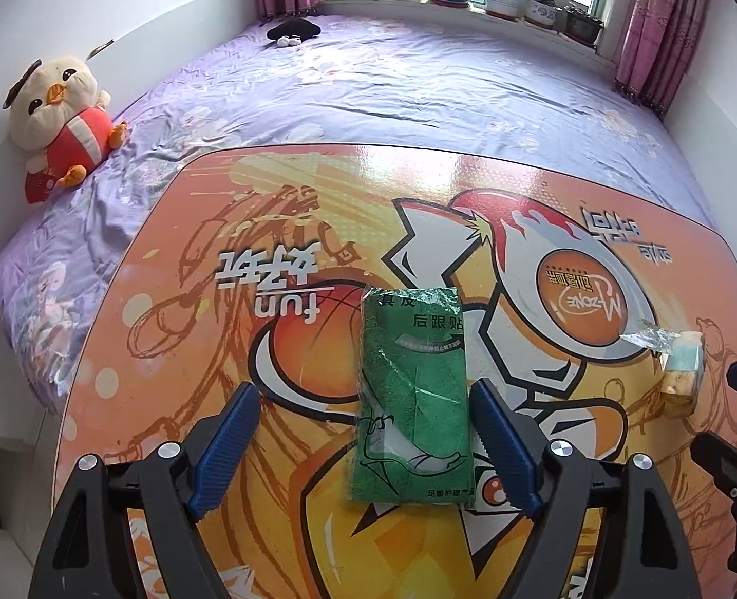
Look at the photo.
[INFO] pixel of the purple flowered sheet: (418, 91)
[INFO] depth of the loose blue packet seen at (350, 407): not visible
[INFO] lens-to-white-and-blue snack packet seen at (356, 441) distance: white-and-blue snack packet not visible
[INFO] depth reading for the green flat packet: 4.4 inches
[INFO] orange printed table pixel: (161, 374)
